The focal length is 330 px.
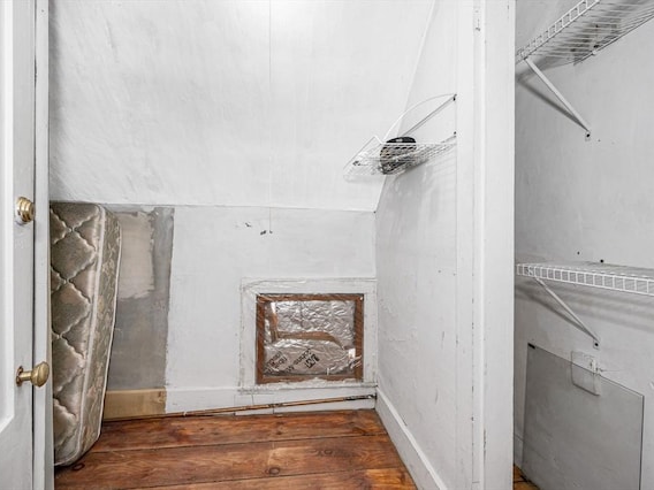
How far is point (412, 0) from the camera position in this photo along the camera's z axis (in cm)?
114

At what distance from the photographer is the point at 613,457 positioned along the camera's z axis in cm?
102

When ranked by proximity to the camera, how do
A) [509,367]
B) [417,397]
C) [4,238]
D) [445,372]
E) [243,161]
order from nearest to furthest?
[4,238]
[509,367]
[445,372]
[417,397]
[243,161]

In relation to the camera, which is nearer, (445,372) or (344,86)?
(445,372)

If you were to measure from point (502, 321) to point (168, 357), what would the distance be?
156 cm

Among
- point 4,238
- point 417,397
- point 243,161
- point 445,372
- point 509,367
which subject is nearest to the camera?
point 4,238

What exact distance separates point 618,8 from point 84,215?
2004 mm

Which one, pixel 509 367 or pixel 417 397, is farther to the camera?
pixel 417 397

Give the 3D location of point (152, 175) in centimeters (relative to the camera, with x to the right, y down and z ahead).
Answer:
(-83, -33, 157)

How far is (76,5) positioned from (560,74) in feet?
5.67

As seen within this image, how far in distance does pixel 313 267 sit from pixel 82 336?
107 cm

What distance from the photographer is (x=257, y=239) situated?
1.76m

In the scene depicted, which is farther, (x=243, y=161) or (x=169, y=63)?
(x=243, y=161)

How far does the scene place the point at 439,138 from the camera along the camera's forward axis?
1101mm

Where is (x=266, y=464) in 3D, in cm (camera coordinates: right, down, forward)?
(-25, 90, 136)

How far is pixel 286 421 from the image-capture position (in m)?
1.66

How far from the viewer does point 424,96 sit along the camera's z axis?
1.23 meters

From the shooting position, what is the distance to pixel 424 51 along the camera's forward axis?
1211mm

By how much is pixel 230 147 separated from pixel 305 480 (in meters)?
1.42

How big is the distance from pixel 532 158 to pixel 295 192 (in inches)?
42.0

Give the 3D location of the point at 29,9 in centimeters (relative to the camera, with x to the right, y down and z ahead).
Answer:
(-69, -55, 76)

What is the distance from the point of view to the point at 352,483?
1265mm

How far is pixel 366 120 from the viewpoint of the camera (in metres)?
1.44
